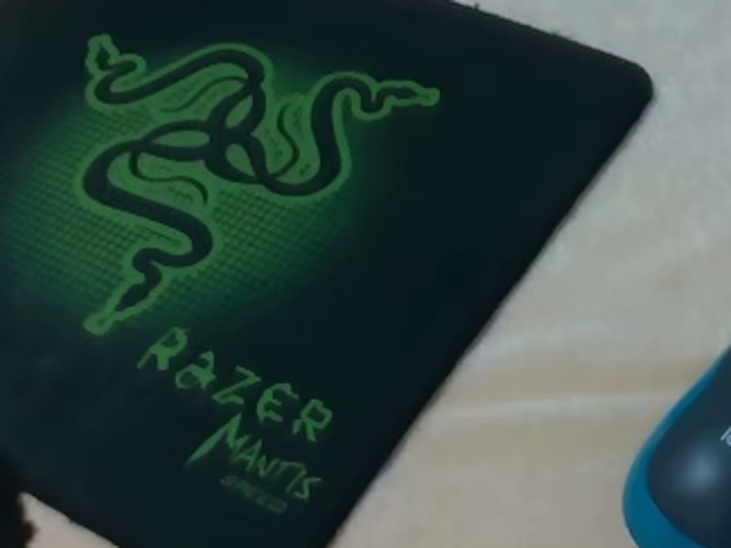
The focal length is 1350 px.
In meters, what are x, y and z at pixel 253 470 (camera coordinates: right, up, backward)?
(-0.034, -0.061, -0.434)

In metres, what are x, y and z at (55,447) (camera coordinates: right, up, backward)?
(-0.098, -0.055, -0.454)

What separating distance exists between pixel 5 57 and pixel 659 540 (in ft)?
1.155

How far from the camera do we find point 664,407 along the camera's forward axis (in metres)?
0.422

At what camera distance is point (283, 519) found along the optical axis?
42.2cm

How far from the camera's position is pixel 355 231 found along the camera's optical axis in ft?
1.600

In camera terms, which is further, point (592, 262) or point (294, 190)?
point (294, 190)

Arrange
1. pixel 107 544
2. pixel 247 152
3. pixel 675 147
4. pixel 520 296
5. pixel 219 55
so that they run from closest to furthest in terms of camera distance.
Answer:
1. pixel 107 544
2. pixel 520 296
3. pixel 675 147
4. pixel 247 152
5. pixel 219 55

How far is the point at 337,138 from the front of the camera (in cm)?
51.8

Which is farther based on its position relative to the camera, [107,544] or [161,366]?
[161,366]

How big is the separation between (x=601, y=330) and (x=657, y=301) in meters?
0.022

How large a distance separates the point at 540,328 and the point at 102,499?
0.486 ft

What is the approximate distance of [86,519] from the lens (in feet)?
1.432

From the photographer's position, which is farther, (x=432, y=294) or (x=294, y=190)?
(x=294, y=190)

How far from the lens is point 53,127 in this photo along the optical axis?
0.550m

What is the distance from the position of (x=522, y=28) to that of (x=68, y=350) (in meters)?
0.216

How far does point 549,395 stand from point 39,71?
269 millimetres

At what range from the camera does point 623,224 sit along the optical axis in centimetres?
47.1

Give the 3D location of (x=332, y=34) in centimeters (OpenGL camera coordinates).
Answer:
(-1.4, 9.8, -55.8)

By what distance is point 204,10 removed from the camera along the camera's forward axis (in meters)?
0.581

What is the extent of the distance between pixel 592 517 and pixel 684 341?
0.228ft

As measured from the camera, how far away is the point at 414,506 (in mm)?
418

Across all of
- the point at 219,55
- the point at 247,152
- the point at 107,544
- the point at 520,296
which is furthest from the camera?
the point at 219,55
